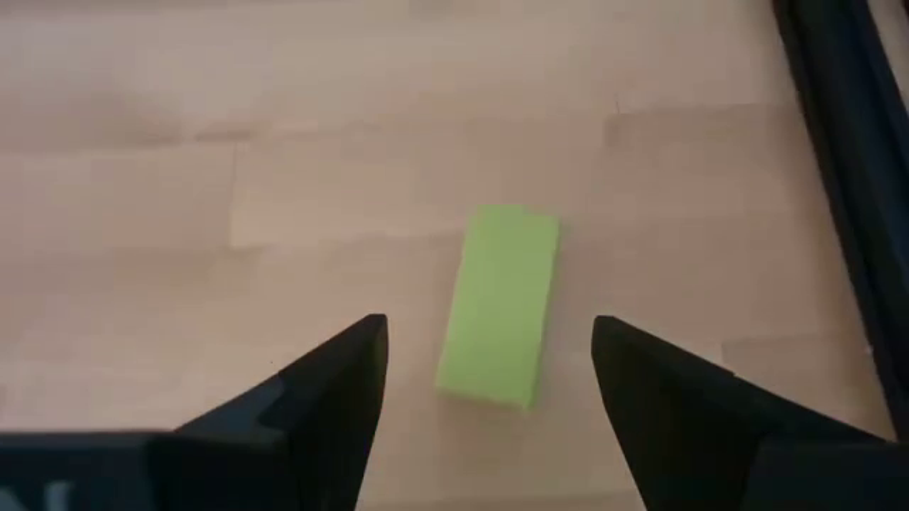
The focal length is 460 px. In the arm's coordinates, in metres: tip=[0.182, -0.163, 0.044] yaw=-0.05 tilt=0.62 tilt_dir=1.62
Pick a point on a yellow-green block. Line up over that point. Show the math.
Yellow-green block: at (497, 320)
Going straight down, the gripper lands at: (495, 337)
Offset right in the picture ≈ 0.001 m
Offset up in the picture ≈ 0.005 m
Picture right, in the arm's axes = (cos(yaw), sin(yaw)) = (cos(-0.05), sin(-0.05)) = (0.999, -0.050)
Picture up, in the arm's axes = (-sin(yaw), cos(yaw)) = (0.050, 0.999)
Move = offset right × picture right + offset up × picture up = 0.001 × (0.999, -0.050) + 0.005 × (0.050, 0.999) = (0.001, 0.005) m
Target = tip + move = (0.182, -0.163) + (0.001, 0.005) = (0.183, -0.158) m
Length of the move = √(0.001² + 0.005²) = 0.005 m
Lined up before moving (within 0.02 m)? 0.005 < 0.02, so yes
